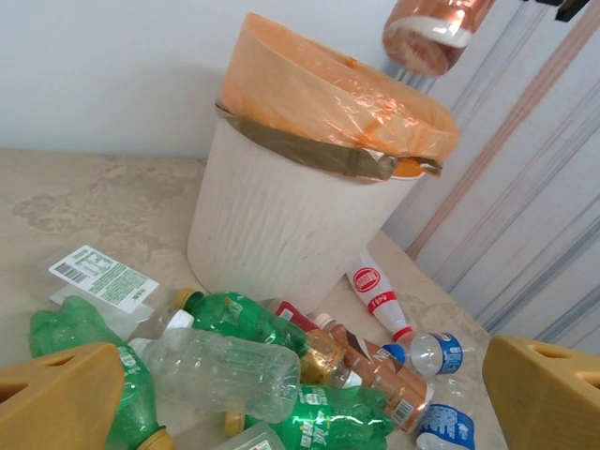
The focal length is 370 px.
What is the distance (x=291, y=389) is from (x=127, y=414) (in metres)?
0.128

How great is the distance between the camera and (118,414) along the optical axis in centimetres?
27.3

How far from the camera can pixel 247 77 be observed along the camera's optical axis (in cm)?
34.2

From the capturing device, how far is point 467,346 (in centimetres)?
61.2

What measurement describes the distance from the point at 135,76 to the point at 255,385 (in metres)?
0.521

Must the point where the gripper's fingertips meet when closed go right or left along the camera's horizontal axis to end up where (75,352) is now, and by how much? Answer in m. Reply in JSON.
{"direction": "left", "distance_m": 0.053}

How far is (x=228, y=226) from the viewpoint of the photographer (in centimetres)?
41.0

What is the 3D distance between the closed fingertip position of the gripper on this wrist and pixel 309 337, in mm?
321

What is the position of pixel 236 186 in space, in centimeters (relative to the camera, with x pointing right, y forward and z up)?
(-6.2, 38.5, 3.8)

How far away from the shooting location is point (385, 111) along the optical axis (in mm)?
305

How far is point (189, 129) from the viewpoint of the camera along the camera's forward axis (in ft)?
2.304

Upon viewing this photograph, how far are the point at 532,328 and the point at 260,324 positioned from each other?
0.576 metres

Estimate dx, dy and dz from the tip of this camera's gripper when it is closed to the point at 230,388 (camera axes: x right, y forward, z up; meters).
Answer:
(-0.055, 0.205, -0.102)

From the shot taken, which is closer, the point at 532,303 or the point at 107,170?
the point at 107,170

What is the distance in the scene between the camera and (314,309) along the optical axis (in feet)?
1.703

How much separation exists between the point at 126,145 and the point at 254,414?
1.749 feet

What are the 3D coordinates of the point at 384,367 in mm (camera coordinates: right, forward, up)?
(101, 414, -166)

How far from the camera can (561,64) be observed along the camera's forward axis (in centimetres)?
63.1

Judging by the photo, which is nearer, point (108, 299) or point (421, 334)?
point (108, 299)

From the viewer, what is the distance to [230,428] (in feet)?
1.063

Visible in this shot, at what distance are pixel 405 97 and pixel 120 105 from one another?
45.3 centimetres

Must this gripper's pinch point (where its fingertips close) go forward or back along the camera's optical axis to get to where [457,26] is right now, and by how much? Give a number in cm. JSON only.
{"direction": "forward", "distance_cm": 15.2}

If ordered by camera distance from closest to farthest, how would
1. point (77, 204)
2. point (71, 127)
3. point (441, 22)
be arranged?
point (441, 22) < point (77, 204) < point (71, 127)

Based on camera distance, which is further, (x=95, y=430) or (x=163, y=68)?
(x=163, y=68)

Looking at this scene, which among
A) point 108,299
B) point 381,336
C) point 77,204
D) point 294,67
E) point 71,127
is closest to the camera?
point 294,67

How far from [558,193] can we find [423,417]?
0.477 m

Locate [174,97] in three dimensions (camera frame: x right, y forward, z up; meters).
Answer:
(-0.215, 0.644, 0.221)
